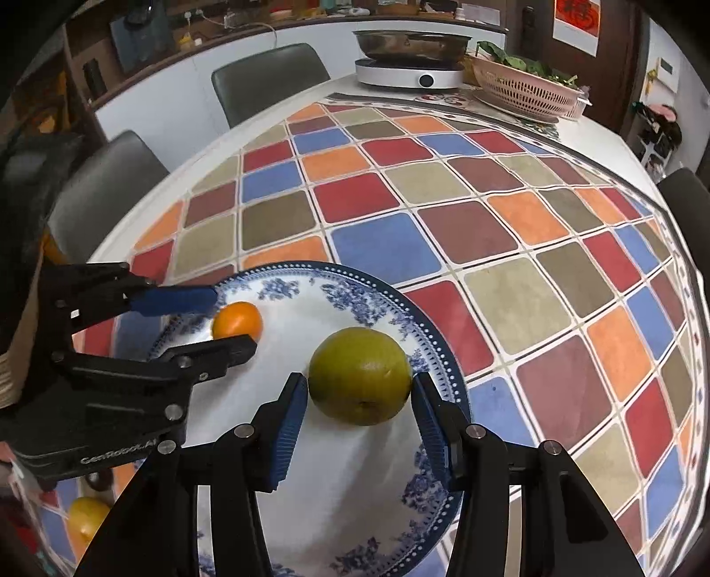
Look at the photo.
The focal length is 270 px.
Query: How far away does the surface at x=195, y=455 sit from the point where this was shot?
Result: Roughly 2.5 inches.
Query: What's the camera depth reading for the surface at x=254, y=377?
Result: Roughly 6.2 inches.
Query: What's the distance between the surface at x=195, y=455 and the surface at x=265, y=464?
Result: Roughly 0.9 inches.
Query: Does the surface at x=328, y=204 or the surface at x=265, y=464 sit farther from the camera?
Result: The surface at x=328, y=204.
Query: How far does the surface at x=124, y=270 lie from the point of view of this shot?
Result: Roughly 4.7 inches.
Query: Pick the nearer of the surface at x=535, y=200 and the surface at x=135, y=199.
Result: The surface at x=535, y=200.
